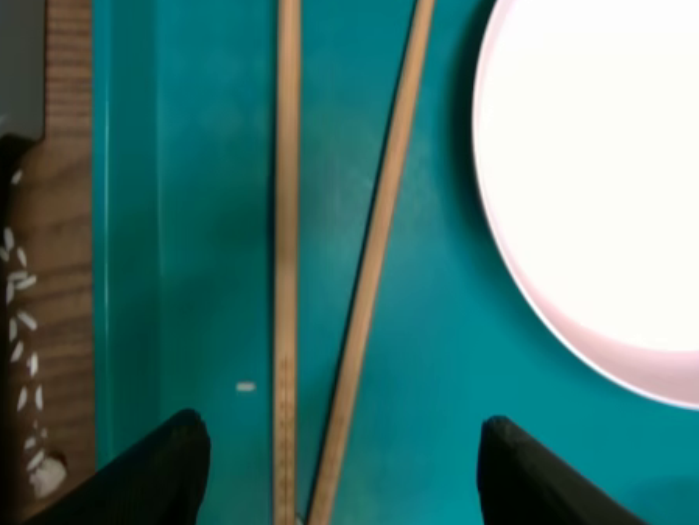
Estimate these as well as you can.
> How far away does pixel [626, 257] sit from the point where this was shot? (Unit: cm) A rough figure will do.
I'd estimate 18 cm.
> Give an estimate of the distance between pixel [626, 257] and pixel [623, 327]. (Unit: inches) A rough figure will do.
roughly 1 in
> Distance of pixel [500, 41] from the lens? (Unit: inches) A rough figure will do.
Roughly 6 in.
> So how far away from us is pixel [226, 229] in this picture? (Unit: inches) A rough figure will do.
The camera is 7 in from pixel [226, 229].
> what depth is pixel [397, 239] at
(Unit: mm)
About 178 mm from the camera.
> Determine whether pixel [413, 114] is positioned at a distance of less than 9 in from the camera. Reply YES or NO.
YES.
